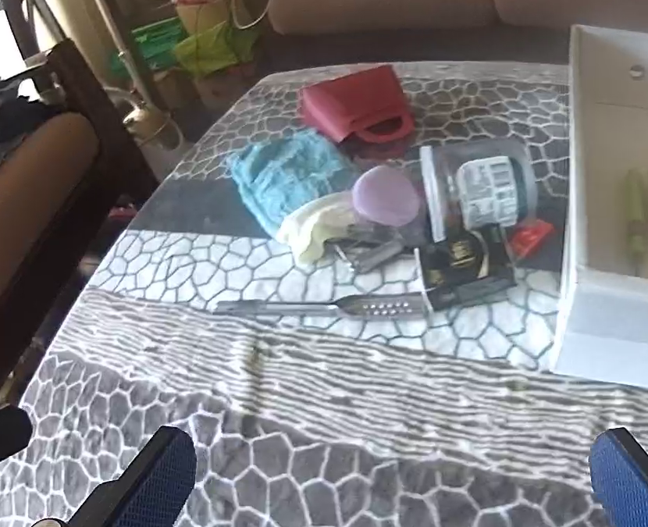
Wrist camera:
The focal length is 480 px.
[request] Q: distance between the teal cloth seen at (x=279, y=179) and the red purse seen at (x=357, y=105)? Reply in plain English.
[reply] Roughly 12.2cm in a straight line.
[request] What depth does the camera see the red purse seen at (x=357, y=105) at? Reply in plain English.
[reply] It's 51.6cm away.
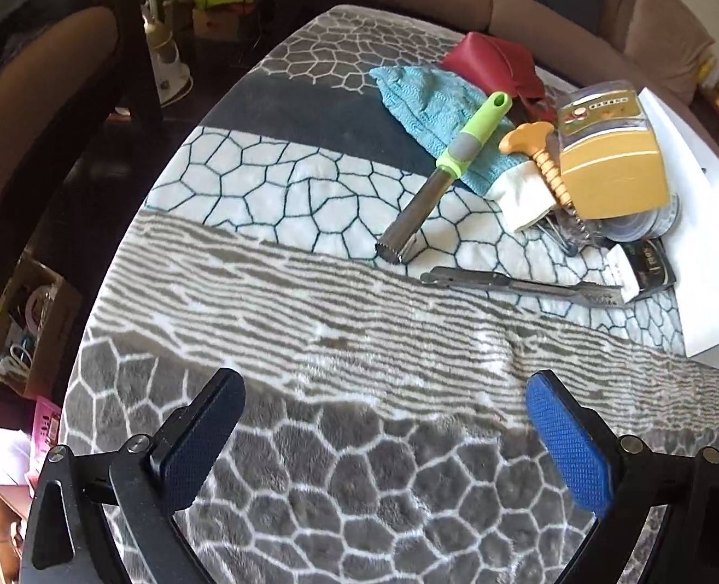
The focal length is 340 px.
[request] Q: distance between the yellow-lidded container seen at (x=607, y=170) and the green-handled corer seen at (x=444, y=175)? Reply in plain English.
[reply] Roughly 12.3cm in a straight line.
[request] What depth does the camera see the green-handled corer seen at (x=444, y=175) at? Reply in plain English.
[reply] It's 22.0cm away.
